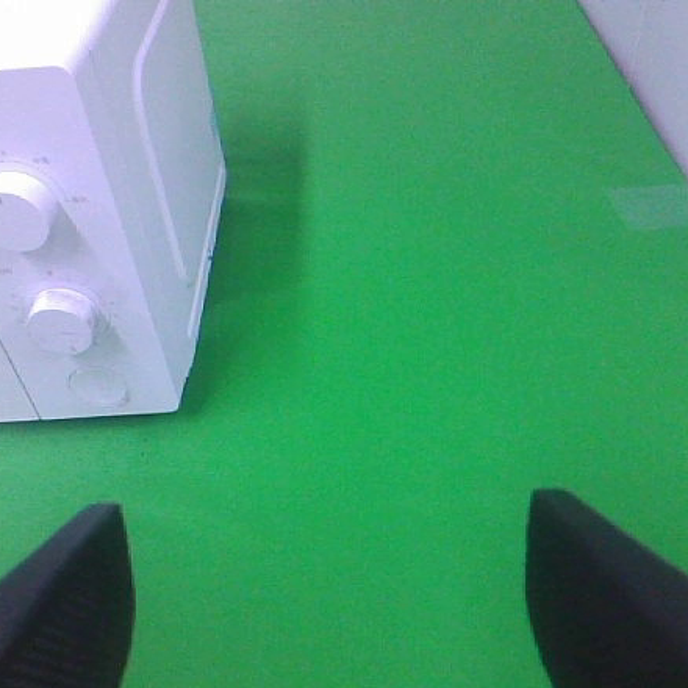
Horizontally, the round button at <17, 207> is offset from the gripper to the left.
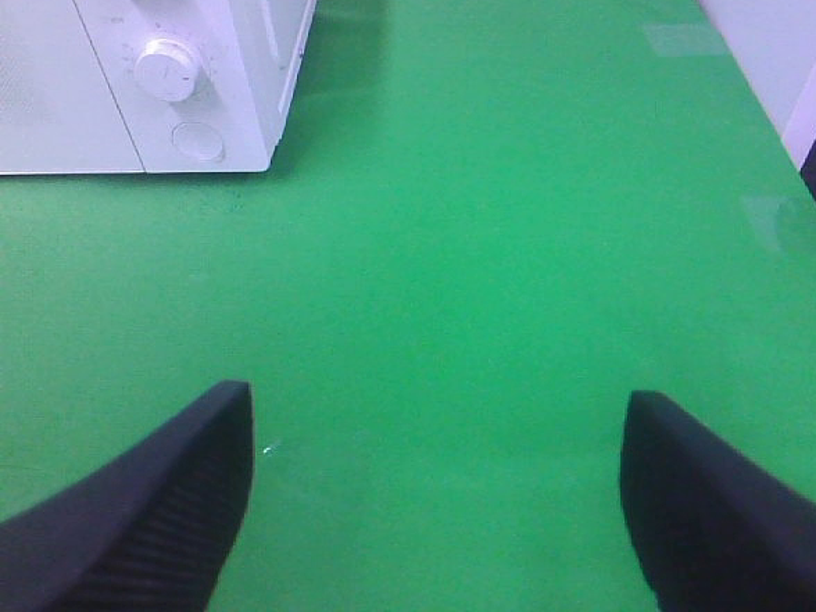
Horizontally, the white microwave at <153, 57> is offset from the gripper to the left.
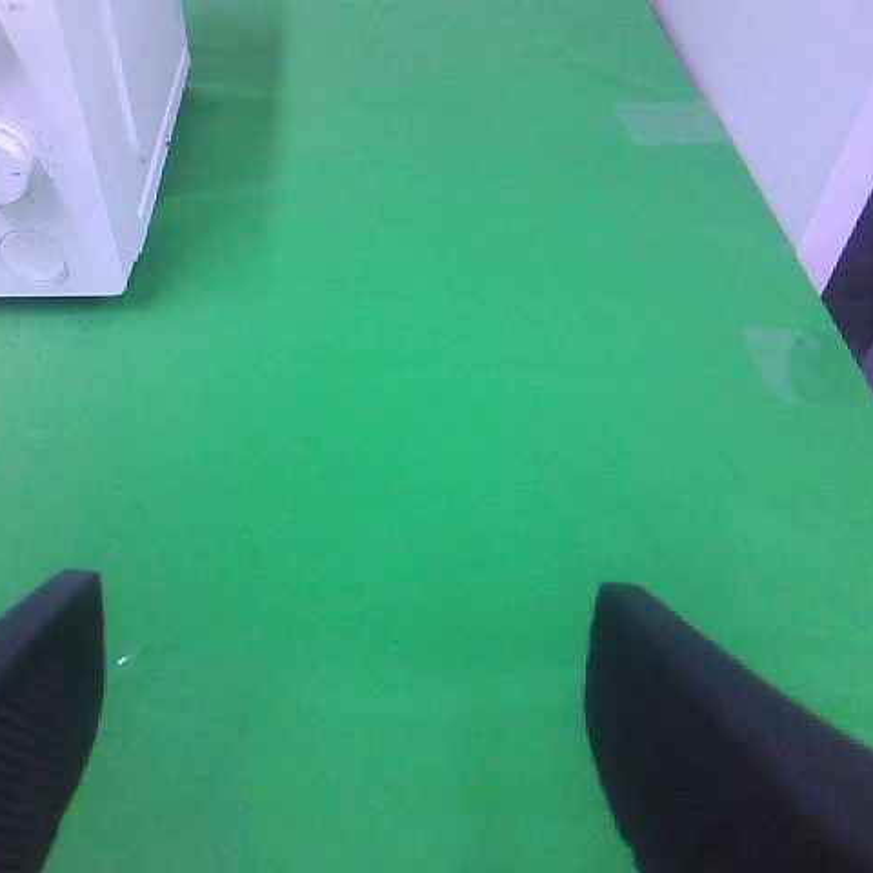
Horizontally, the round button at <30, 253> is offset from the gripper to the left.
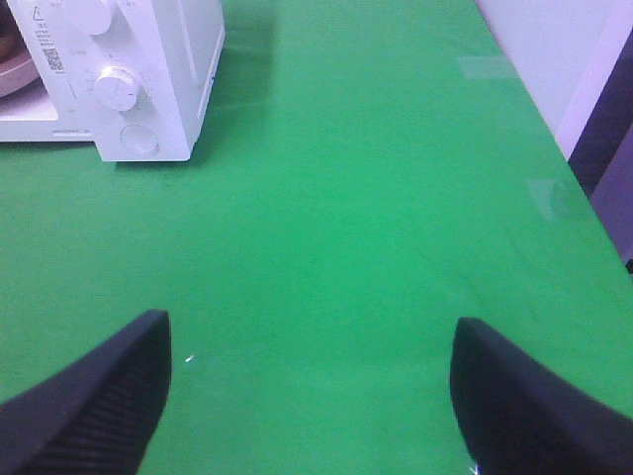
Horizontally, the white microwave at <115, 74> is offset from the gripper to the left.
